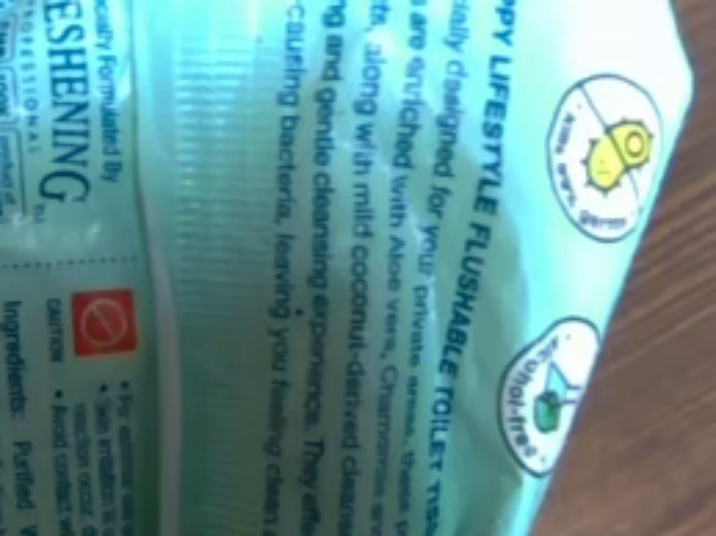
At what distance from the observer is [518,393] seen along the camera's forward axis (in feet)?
0.222

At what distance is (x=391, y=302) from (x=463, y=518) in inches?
0.67

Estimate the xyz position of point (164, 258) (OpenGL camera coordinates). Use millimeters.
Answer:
(-14, 1, -64)

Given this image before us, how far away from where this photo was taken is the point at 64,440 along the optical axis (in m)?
0.064

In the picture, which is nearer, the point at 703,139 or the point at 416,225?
the point at 416,225

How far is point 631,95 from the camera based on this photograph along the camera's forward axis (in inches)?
2.74

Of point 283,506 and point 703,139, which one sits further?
point 703,139

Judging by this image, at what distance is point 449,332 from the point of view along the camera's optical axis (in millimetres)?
67

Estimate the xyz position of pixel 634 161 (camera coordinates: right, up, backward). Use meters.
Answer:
(0.019, 0.008, -0.070)

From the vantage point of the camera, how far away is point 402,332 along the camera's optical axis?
6.6 cm

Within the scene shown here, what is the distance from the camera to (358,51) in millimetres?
64

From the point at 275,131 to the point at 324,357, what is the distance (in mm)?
17

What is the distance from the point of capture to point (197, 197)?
64 mm

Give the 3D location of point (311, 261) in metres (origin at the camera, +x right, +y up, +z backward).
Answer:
(-0.004, 0.000, -0.064)

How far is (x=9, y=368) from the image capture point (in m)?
0.063

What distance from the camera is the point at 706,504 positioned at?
0.890ft

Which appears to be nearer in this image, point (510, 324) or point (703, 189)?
point (510, 324)
